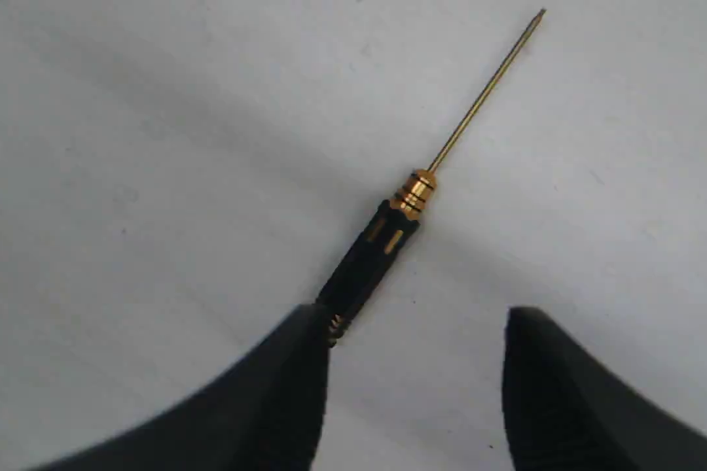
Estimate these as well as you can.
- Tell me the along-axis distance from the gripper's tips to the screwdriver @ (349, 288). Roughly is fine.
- About 12 centimeters.
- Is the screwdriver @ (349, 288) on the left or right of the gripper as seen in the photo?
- Left.
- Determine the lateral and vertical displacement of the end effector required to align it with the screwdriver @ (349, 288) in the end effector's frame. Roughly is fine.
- Left by 3 centimeters, down by 5 centimeters.
